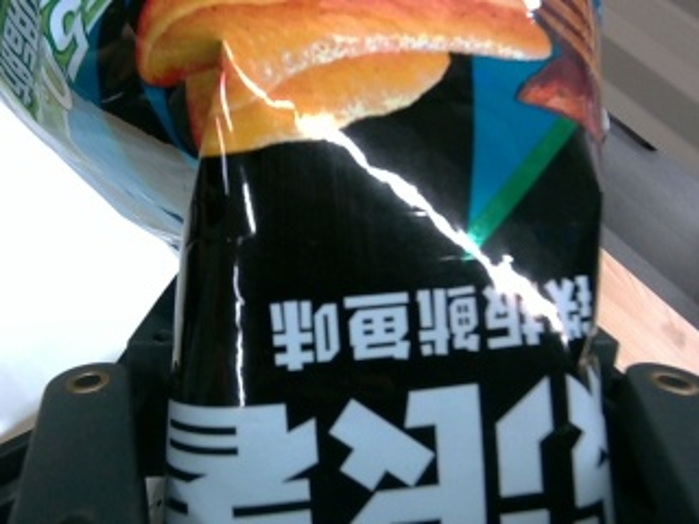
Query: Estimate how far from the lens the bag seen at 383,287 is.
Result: 0.058 meters.
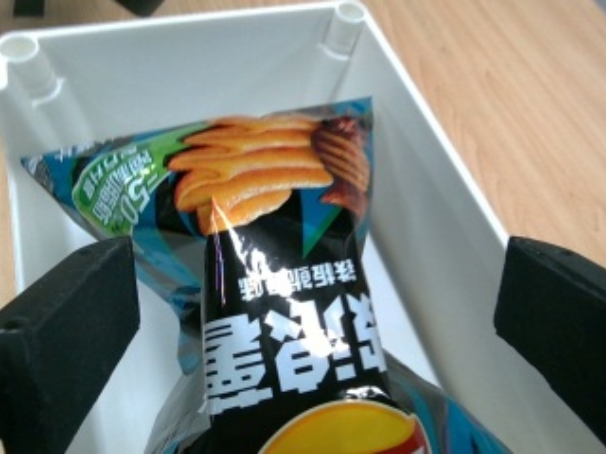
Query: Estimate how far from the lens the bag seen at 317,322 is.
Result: 0.111 meters.
